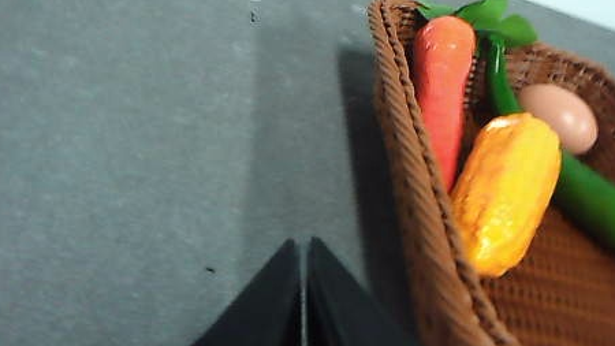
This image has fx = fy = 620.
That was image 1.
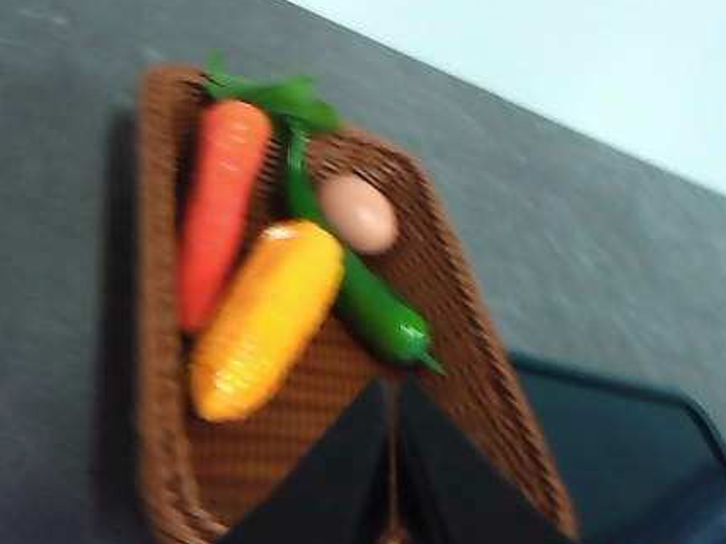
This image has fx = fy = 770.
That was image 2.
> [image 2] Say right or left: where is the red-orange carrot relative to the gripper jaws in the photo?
left
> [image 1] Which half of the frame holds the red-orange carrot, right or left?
right
